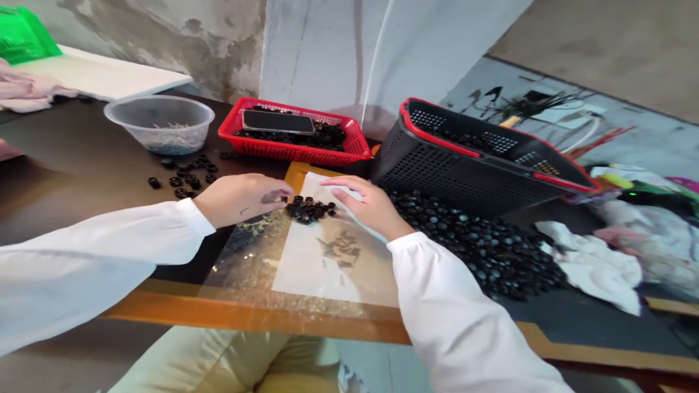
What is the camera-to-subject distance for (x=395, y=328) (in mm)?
284

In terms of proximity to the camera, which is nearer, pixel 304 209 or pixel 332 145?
pixel 304 209

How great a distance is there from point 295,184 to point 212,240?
19.3cm

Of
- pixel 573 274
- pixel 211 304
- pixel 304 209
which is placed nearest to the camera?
pixel 211 304

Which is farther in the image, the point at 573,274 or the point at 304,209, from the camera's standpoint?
the point at 573,274

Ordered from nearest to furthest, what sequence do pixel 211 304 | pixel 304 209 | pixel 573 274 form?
pixel 211 304 < pixel 304 209 < pixel 573 274

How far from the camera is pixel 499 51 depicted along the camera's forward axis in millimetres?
530

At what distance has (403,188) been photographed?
45.8 centimetres

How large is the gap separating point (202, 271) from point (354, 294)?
0.645ft

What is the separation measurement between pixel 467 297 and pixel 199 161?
0.47m

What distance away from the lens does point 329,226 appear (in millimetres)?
352

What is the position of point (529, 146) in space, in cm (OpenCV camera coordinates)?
(41.2, -15.7, 53.3)

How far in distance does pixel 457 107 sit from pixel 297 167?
58.8 centimetres

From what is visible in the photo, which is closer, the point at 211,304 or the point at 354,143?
the point at 211,304

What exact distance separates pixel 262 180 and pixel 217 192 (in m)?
0.06

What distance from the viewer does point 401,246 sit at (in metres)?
0.28

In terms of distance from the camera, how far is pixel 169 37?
432 millimetres

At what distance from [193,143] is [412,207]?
45.5 centimetres

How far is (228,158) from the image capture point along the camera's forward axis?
1.245ft

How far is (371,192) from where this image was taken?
0.30 m

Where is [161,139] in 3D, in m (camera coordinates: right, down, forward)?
(-0.320, -0.129, 0.298)

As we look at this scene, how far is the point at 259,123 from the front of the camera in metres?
0.78

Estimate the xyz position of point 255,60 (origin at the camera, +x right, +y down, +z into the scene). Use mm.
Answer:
(-263, -513, 508)
